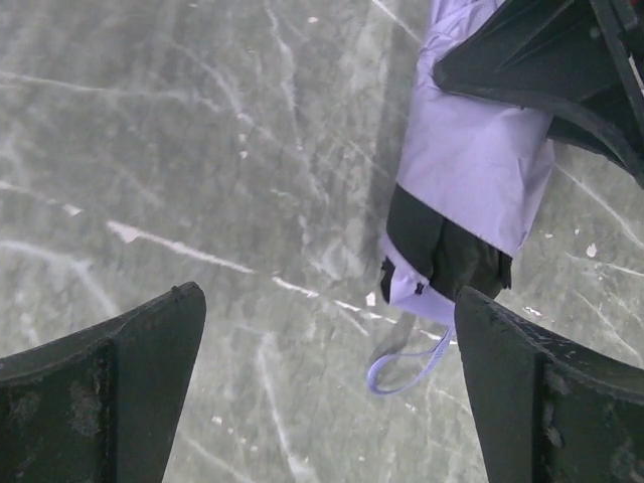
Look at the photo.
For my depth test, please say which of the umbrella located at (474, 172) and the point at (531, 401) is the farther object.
The umbrella located at (474, 172).
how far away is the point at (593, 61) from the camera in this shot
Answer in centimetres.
16.5 cm.
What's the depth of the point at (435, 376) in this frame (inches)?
10.8 in.
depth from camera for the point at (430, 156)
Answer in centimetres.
21.8 cm.
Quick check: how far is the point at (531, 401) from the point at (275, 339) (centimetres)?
21.2 cm.
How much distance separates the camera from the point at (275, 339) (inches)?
11.1 in.
